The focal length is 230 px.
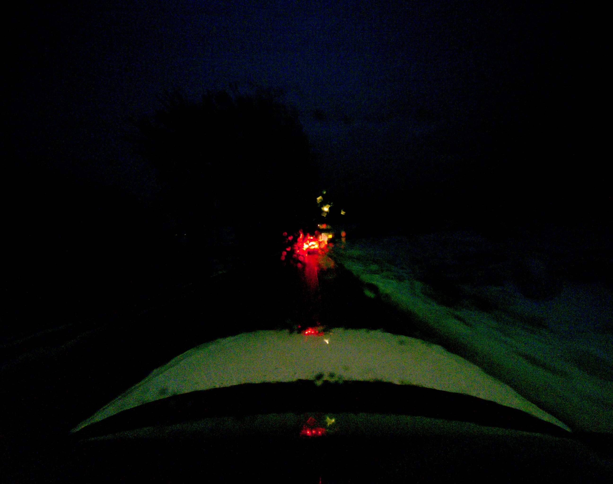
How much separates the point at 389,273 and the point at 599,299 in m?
5.49

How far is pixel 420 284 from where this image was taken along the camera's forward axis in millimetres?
7173

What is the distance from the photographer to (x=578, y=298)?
5.46 metres

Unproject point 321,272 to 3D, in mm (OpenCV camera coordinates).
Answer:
(469, 1442, 10554)

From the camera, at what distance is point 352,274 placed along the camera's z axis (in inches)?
377

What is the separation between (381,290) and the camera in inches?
251

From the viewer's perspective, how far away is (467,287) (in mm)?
7202

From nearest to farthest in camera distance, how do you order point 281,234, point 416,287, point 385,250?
point 416,287
point 385,250
point 281,234

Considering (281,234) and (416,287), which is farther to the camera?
(281,234)

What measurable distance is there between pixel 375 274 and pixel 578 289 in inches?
212

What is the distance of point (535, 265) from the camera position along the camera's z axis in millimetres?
9624

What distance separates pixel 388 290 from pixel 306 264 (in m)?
8.77

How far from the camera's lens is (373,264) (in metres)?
14.5

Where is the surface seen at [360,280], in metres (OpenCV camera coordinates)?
(1.77, 1.41, 8.24)

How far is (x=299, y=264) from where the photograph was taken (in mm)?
14640

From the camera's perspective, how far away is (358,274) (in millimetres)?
9779

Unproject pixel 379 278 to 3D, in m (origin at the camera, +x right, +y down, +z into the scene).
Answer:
(2.48, 1.34, 8.26)

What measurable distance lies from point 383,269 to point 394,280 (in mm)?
3952

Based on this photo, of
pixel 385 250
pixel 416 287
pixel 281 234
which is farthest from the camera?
pixel 281 234

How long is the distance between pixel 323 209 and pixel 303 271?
3981 centimetres

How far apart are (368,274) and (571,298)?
212 inches

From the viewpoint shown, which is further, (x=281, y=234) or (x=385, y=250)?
(x=281, y=234)
